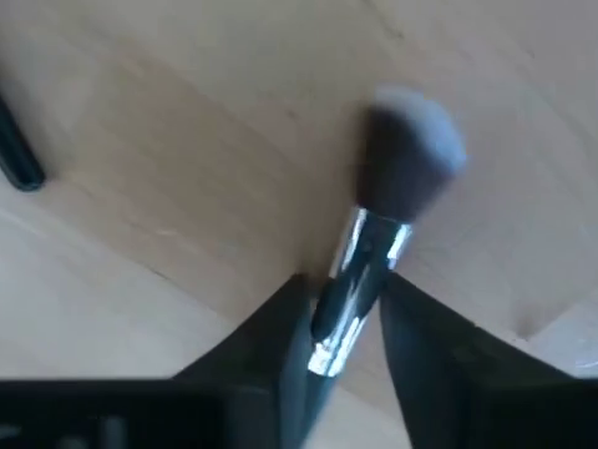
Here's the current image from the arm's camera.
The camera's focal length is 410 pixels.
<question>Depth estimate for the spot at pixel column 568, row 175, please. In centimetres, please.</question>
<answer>10.8 cm.</answer>
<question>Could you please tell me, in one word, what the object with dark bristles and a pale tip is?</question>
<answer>Brush</answer>
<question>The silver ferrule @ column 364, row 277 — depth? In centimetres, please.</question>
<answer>10.1 cm.</answer>
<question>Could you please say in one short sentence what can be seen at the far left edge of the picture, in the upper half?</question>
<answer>It is the rounded end of a thin, dark, stick-like object.</answer>
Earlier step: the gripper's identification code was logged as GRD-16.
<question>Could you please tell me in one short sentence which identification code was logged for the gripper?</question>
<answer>The gripper's identification code was logged as GRD-16.</answer>
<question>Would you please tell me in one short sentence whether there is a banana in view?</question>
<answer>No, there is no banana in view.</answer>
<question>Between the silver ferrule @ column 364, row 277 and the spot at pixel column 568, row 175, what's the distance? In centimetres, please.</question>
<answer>6.4 cm.</answer>
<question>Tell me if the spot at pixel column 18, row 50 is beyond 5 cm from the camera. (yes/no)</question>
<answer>Yes.</answer>
